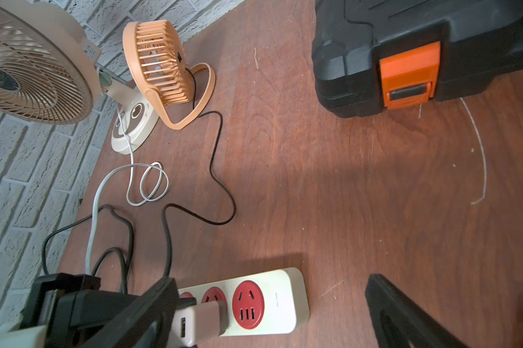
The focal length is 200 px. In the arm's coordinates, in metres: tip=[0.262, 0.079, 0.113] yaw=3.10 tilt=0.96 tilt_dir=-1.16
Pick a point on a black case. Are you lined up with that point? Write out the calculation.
Black case: at (496, 37)
Where the gripper would land, going straight down: (336, 274)
Error right in the image ~ 0.123 m
Error up in the image ~ 0.126 m
Image right, in the arm's axes = (cos(yaw), sin(yaw)) = (cos(3.10), sin(3.10)) = (-0.999, 0.042)
Image up, in the arm's axes = (-sin(yaw), cos(yaw)) = (-0.042, -0.999)
Move = error right * image right + error up * image up = 0.123 * (-0.999, 0.042) + 0.126 * (-0.042, -0.999) = (-0.128, -0.121) m
Goal = tip + move = (0.262, 0.079) + (-0.128, -0.121) = (0.134, -0.042) m
Length of the move = sqrt((-0.128)**2 + (-0.121)**2) = 0.176 m
Lined up (within 0.02 m)? 0.176 >= 0.02, so no
